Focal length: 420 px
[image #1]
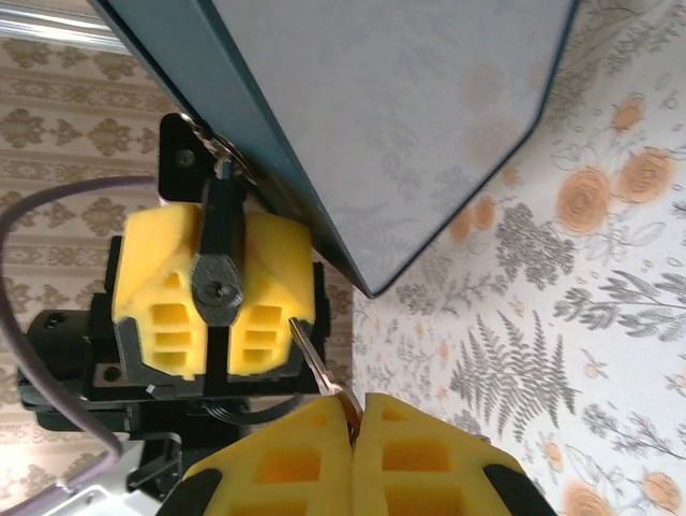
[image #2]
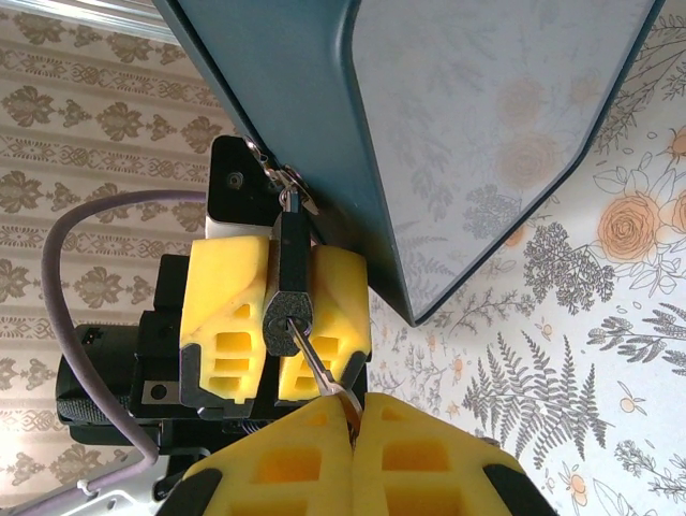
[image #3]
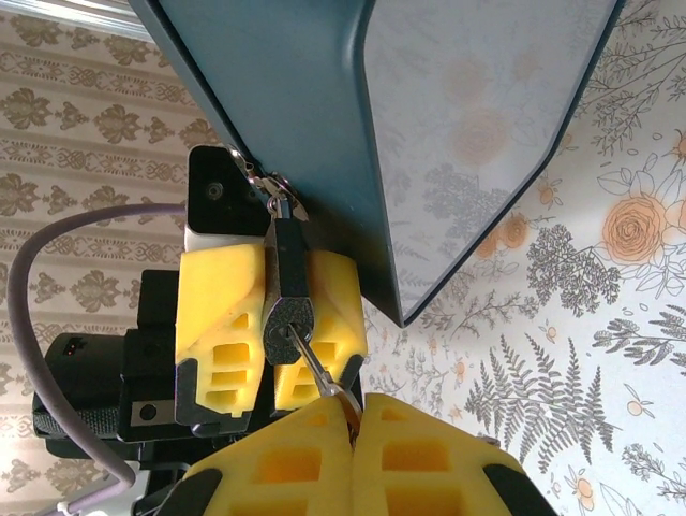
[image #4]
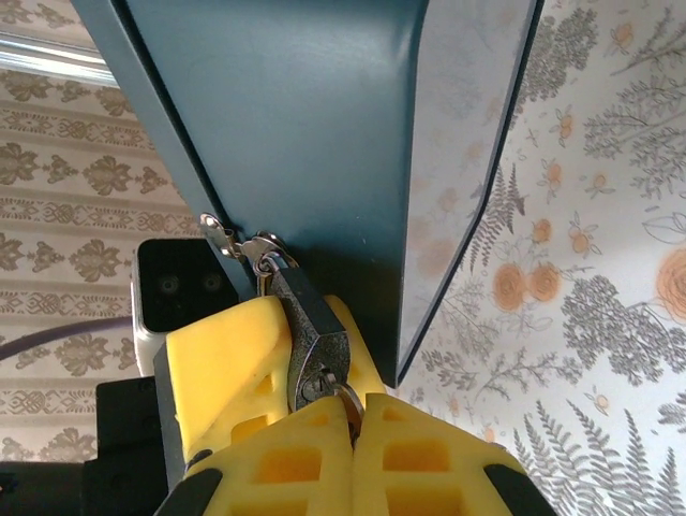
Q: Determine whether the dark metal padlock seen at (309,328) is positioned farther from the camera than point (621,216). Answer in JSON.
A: {"answer": false}
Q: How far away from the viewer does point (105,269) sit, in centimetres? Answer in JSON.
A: {"answer_cm": 65.7}
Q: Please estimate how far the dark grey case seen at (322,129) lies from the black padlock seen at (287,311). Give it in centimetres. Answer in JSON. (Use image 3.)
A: {"answer_cm": 4.5}
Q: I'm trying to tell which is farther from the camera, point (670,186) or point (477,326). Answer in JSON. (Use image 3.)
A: {"answer": "point (477,326)"}
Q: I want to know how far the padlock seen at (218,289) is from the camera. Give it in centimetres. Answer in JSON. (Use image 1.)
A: {"answer_cm": 10.8}
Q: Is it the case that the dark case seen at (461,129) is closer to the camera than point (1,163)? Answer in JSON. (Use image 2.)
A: {"answer": true}
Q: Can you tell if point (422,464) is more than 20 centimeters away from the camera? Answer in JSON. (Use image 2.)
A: {"answer": false}
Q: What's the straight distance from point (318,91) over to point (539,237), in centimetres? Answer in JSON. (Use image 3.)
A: {"answer_cm": 29.6}
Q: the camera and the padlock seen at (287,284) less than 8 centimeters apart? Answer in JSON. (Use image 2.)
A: {"answer": false}
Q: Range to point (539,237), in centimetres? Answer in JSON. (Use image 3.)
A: {"answer_cm": 32.2}
